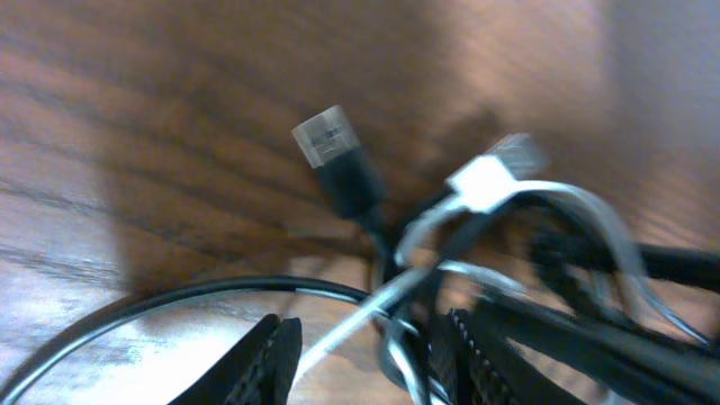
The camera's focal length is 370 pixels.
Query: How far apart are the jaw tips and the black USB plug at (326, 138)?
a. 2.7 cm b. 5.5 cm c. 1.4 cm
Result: b
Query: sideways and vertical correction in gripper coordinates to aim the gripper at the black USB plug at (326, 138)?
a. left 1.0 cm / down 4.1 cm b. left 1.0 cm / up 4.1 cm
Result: b
